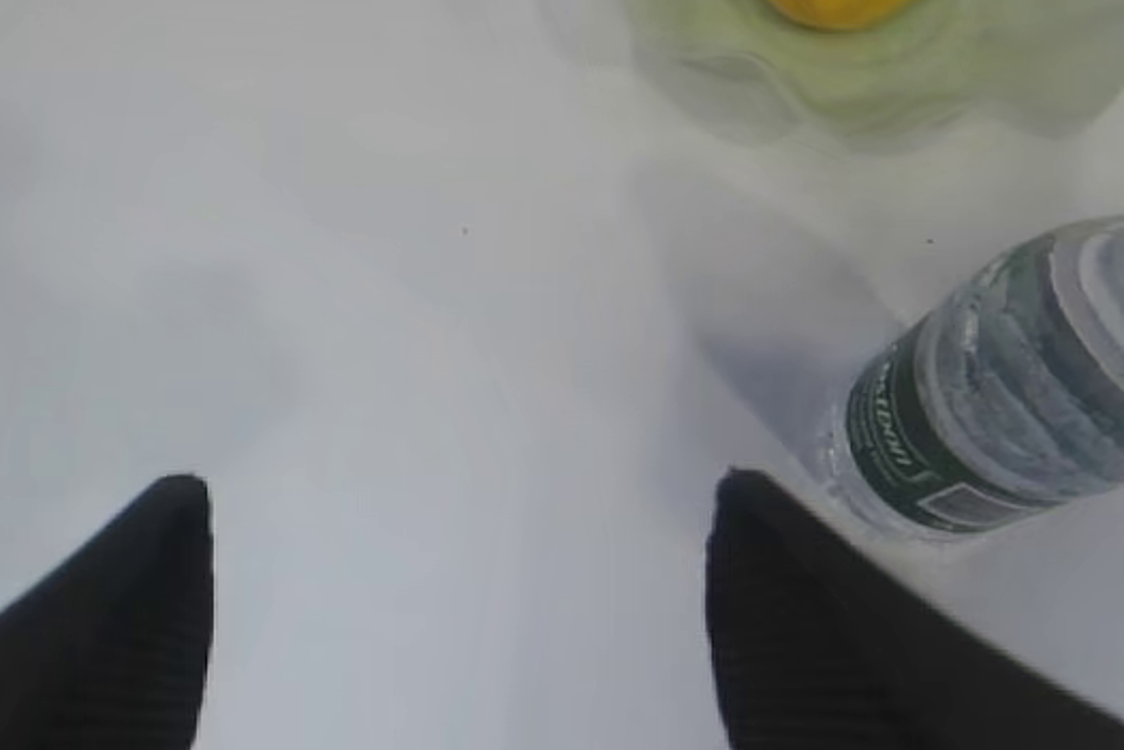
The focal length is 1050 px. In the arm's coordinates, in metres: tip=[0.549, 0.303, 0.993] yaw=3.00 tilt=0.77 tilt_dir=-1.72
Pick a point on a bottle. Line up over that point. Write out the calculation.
Bottle: pixel (984, 422)
Spot straight below the gripper: (444, 658)
Gap right in the picture ~ 0.126 m
Gap up in the picture ~ 0.048 m
Picture right, in the arm's axes = (cos(yaw), sin(yaw)) = (cos(3.00), sin(3.00)) = (-0.990, 0.141)
Picture up, in the arm's axes = (-sin(yaw), cos(yaw)) = (-0.141, -0.990)
Move = gap right * picture right + gap up * picture up = 0.126 * (-0.990, 0.141) + 0.048 * (-0.141, -0.990) = (-0.132, -0.030) m
Target = tip + move = (0.549, 0.303) + (-0.132, -0.030) = (0.417, 0.273) m
Distance to move = sqrt((-0.132)**2 + (-0.030)**2) = 0.135 m
Already lined up (within 0.02 m)? 0.135 >= 0.02, so no
